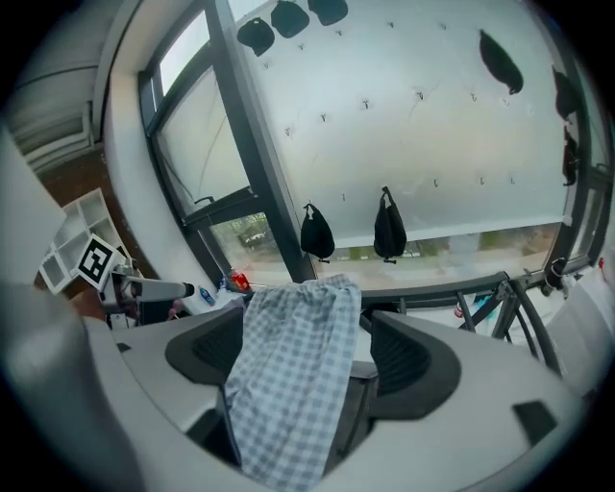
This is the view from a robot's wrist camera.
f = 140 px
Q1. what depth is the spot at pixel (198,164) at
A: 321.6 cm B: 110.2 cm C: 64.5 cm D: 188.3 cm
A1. C

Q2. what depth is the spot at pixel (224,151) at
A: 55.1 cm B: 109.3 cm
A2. A

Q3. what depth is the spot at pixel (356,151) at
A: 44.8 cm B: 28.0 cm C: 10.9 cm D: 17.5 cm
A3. A

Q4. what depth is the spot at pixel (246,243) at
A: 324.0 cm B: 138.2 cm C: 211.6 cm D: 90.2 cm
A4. D

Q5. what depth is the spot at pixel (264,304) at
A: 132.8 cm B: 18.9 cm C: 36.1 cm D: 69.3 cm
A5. C

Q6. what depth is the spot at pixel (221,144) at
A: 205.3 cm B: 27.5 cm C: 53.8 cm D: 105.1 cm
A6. C

